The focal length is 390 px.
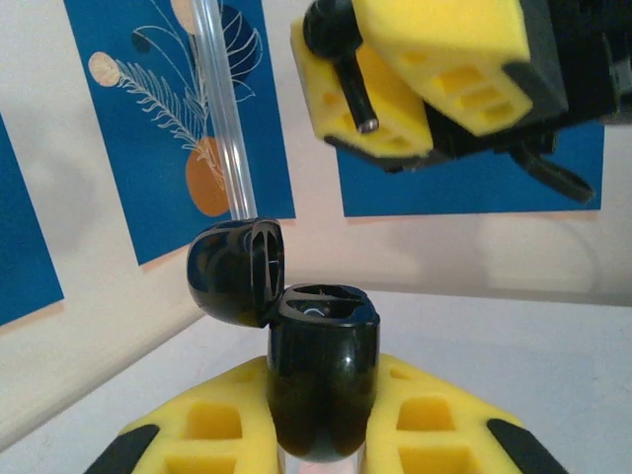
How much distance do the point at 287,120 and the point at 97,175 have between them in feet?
1.17

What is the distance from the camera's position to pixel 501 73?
89mm

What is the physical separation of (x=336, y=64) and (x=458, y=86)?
0.03 m

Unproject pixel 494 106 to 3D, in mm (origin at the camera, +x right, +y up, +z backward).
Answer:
(47, 34, -103)

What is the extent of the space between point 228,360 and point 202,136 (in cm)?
44.5

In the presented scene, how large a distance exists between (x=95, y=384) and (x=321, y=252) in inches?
17.93

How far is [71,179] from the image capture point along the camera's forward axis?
54.6cm

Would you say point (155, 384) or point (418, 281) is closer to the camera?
point (155, 384)

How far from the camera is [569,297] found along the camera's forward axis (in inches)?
24.53

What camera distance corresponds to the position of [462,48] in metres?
0.08

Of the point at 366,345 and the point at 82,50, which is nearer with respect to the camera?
the point at 366,345

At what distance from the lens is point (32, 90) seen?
19.86 inches

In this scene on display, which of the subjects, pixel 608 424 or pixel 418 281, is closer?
pixel 608 424

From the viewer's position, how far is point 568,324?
1.698 feet

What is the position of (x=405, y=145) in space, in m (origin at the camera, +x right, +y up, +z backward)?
(0.030, 0.030, -0.130)

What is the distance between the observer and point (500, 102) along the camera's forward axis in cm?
10.1

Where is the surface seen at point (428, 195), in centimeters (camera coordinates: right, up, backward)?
(19.5, 7.0, -67.9)

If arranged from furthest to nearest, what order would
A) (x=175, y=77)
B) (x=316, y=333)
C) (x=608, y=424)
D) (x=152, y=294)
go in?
(x=175, y=77) > (x=152, y=294) > (x=608, y=424) > (x=316, y=333)

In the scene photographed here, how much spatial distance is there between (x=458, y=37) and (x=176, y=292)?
702 mm

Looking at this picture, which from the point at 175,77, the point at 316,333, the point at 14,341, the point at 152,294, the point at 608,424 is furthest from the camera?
the point at 175,77

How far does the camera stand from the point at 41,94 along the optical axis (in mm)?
514

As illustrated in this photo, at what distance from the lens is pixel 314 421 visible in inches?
2.59

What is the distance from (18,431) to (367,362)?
603 mm
